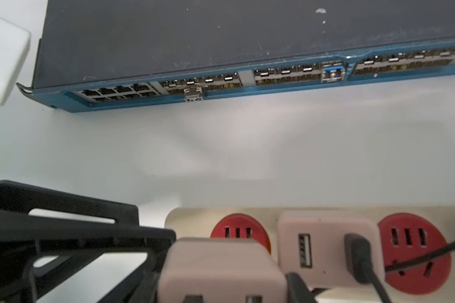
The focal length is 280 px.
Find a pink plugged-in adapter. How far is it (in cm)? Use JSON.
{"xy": [229, 271], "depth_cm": 8.5}
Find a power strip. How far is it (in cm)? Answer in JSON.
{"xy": [192, 221], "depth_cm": 17.6}
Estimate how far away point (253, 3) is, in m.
0.191
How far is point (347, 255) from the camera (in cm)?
11.1
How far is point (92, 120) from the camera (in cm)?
24.8
